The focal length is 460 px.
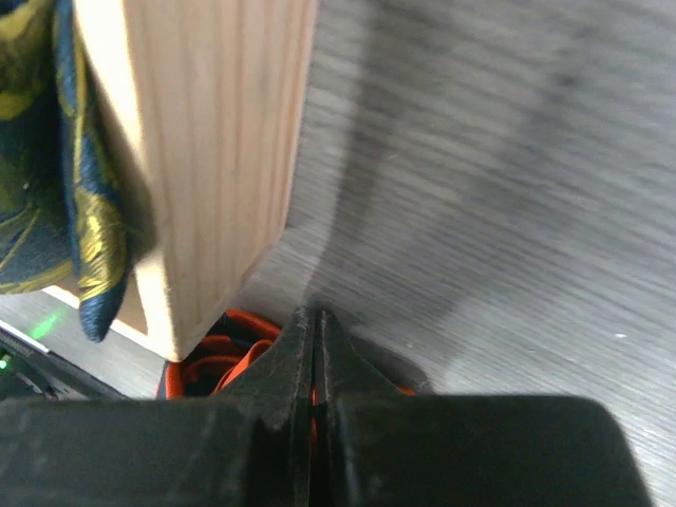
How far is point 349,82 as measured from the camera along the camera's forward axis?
0.092m

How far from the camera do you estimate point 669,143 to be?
0.076 m

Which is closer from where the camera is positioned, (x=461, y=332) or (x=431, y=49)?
(x=431, y=49)

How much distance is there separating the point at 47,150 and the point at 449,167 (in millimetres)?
71

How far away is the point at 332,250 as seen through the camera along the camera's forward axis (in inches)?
4.98

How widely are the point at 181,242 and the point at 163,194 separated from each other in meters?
0.012

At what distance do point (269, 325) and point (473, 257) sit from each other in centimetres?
8.2

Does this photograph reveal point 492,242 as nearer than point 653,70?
No

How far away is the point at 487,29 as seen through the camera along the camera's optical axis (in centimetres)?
7.6

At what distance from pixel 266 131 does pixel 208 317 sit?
0.139ft

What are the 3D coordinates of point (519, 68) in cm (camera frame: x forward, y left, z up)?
(7.8, -3.0, 3.1)

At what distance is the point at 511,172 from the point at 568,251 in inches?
0.86

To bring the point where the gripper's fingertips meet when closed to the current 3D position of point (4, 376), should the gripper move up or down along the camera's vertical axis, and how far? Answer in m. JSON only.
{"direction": "down", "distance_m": 0.073}

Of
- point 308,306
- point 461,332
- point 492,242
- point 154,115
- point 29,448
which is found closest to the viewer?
point 29,448

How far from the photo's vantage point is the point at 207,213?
0.078 meters

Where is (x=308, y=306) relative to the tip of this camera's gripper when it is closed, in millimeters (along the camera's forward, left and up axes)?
(1, 2, 2)

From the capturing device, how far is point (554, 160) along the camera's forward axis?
8.5 cm

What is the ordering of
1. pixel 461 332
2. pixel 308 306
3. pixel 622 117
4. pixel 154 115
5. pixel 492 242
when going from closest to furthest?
pixel 154 115 → pixel 622 117 → pixel 492 242 → pixel 461 332 → pixel 308 306

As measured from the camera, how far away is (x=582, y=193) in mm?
87

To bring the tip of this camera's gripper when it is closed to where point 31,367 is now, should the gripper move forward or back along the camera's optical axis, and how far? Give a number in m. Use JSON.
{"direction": "forward", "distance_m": 0.186}

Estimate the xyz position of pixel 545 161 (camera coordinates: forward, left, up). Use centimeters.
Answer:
(8.6, -3.9, 1.7)

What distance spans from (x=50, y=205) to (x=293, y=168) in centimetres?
5.9

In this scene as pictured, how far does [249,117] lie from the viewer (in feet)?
0.254

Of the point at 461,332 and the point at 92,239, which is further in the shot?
the point at 461,332

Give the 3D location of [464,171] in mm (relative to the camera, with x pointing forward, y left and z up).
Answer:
(94, -26, 17)

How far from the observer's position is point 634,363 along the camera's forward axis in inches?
4.26

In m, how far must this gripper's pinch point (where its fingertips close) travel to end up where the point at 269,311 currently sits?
0.021
